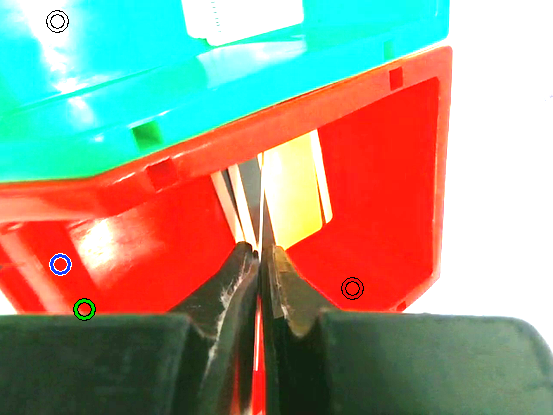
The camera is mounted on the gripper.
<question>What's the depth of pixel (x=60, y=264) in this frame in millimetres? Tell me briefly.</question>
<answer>Judging by eye, pixel (x=60, y=264) is 119 mm from the camera.</answer>
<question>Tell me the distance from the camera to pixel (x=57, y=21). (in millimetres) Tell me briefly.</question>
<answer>The range from the camera to pixel (x=57, y=21) is 124 mm.</answer>
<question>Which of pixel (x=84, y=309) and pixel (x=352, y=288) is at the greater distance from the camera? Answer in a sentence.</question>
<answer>Comparing how far pixel (x=84, y=309) and pixel (x=352, y=288) are from the camera, the farther is pixel (x=352, y=288).</answer>
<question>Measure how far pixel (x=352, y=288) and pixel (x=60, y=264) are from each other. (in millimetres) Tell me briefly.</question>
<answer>Pixel (x=352, y=288) and pixel (x=60, y=264) are 126 mm apart.</answer>
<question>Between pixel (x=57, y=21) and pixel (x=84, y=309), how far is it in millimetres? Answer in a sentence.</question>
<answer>Pixel (x=57, y=21) lies at a distance from pixel (x=84, y=309) of about 99 mm.</answer>
